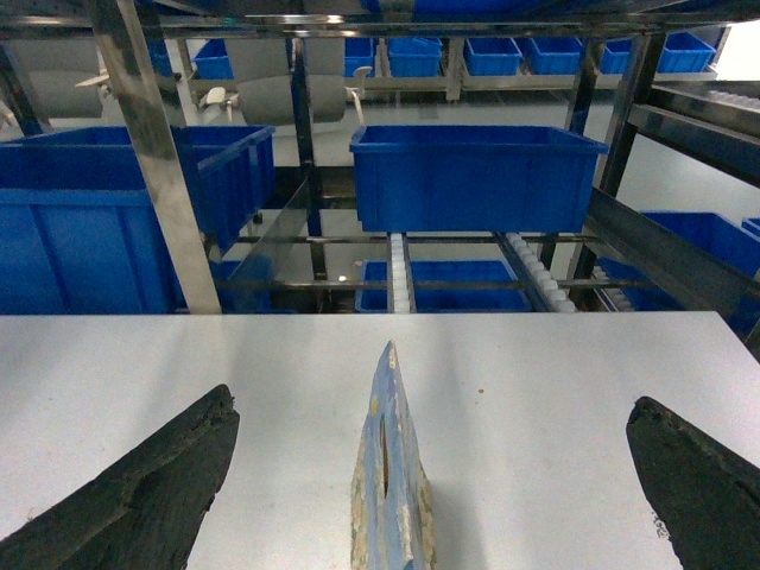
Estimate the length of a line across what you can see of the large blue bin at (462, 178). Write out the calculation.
Physical size: about 43.7 cm
Opposite edges: (355, 178), (591, 178)
Size in the image = 591 - 355 = 236 px
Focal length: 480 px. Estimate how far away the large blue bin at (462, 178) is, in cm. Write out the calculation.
Distance from the camera = focal length * physical size / size in the image = 480 * 43.7 / 236 = 88.9 cm
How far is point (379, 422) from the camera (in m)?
0.255
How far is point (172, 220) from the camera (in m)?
0.459
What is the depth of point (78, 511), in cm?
6.6
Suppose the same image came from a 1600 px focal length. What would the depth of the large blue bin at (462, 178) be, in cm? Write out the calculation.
Distance from the camera = focal length * physical size / size in the image = 1600 * 43.7 / 236 = 296.3 cm
